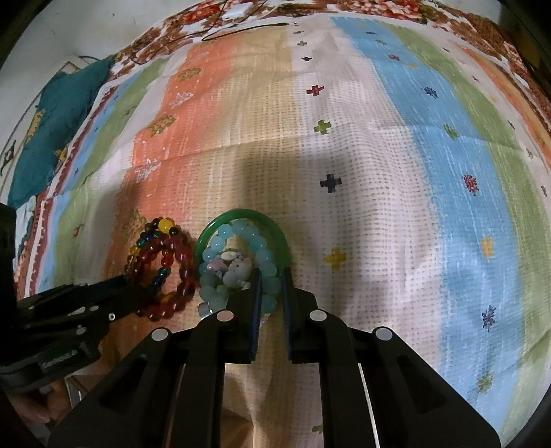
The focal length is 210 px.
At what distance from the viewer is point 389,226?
13.2 cm

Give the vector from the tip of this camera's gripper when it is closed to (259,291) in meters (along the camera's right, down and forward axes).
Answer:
(-0.008, -0.005, -0.032)

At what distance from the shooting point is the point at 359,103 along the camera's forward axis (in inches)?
6.77

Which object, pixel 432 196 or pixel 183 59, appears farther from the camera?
pixel 183 59

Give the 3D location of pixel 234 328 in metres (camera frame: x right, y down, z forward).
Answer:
(-0.015, 0.039, 0.073)

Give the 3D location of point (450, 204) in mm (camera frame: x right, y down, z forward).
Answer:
(140, -17, 125)

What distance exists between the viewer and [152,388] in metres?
0.040

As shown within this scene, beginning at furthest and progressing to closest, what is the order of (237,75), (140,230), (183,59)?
(183,59) > (237,75) > (140,230)

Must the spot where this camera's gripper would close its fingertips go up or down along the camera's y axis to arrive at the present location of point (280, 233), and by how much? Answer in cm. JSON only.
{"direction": "up", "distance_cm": 3.1}

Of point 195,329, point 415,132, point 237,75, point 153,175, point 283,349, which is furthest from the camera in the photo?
point 237,75

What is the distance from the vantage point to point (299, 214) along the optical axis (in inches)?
5.98

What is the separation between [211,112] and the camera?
21.6 centimetres

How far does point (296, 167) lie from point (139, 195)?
0.166m

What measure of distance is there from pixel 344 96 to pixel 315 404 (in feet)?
0.860

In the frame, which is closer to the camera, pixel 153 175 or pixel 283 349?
pixel 283 349

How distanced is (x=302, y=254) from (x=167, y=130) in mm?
218

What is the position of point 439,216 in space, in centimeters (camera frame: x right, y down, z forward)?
(12.4, -0.7, 12.4)

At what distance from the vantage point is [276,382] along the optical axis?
0.370 ft

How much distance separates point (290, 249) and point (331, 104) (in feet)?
0.481

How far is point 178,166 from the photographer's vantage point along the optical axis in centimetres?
19.2

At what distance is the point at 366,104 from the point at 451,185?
11.2 centimetres

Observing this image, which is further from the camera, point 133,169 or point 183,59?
point 183,59

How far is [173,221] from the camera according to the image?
6.78 inches

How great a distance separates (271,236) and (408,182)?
0.373ft

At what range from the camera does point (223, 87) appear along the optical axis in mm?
230

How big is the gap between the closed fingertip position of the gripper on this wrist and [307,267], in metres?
0.024

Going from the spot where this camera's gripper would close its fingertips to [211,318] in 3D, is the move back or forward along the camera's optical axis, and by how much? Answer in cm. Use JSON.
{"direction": "back", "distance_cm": 5.5}
